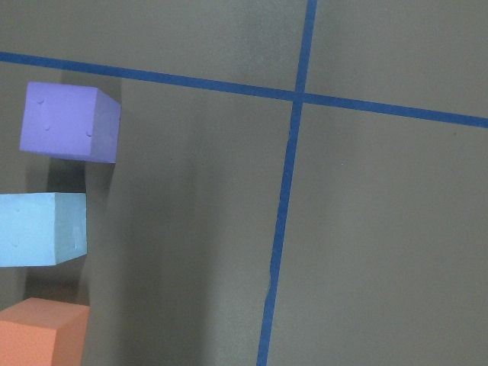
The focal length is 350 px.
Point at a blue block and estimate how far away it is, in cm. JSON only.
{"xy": [43, 225], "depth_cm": 29.8}
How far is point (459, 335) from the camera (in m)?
0.354
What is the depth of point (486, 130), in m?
0.364
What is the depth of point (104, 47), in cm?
36.7
